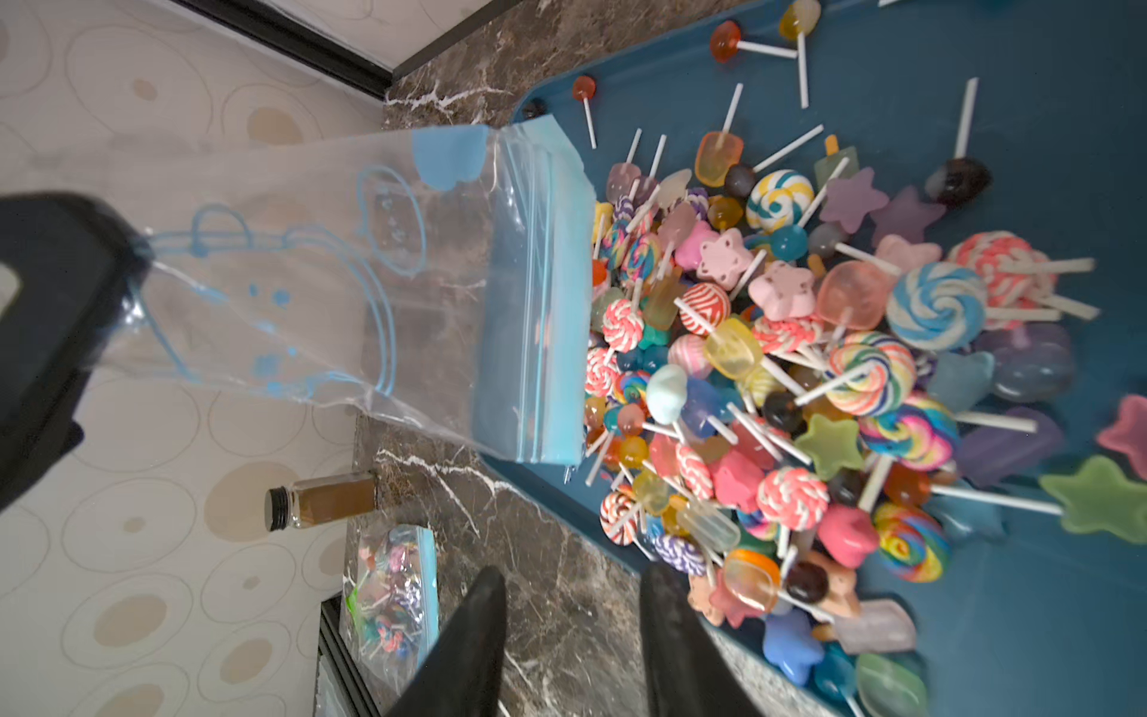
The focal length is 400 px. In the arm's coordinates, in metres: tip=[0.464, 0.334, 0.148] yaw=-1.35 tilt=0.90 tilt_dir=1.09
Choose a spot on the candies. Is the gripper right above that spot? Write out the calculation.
Candies: pixel (776, 373)
Going straight down, the gripper lands at: (733, 504)
Offset right in the image ~ 0.015 m
Offset up in the image ~ 0.049 m
Image right, in the arm's axes = (cos(yaw), sin(yaw)) = (cos(-1.35), sin(-1.35)) = (0.219, -0.976)
Image up, in the arm's axes = (-sin(yaw), cos(yaw)) = (0.976, 0.219)
Move = offset right * image right + offset up * image up = 0.015 * (0.219, -0.976) + 0.049 * (0.976, 0.219) = (0.051, -0.004) m
Goal = tip + move = (0.464, 0.334) + (0.051, -0.004) = (0.515, 0.330) m
Distance to move = sqrt(0.051**2 + (-0.004)**2) = 0.051 m
Lined up (within 0.02 m)? 0.051 >= 0.02, so no
